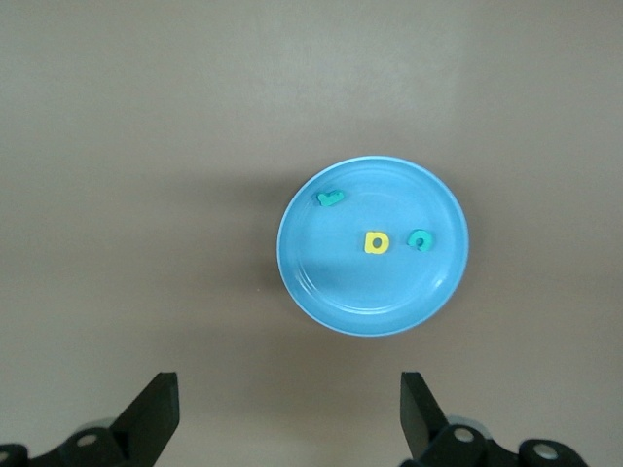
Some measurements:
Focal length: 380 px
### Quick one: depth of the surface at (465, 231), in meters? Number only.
0.380

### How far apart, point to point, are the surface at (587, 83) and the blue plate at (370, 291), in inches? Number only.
11.6

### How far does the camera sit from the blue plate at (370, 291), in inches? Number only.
16.5

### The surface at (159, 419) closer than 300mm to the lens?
yes

